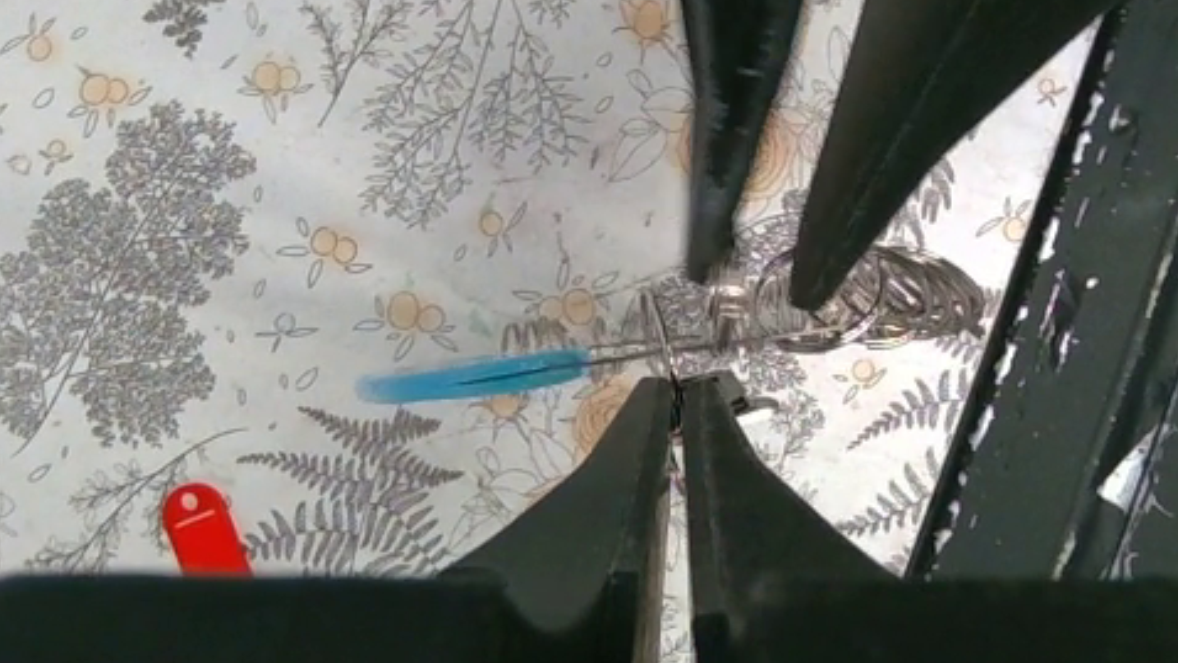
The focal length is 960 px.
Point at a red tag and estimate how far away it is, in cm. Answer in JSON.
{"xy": [200, 526], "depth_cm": 32.9}
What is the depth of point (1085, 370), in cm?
33.8
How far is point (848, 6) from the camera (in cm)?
33.7
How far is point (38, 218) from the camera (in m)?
0.330
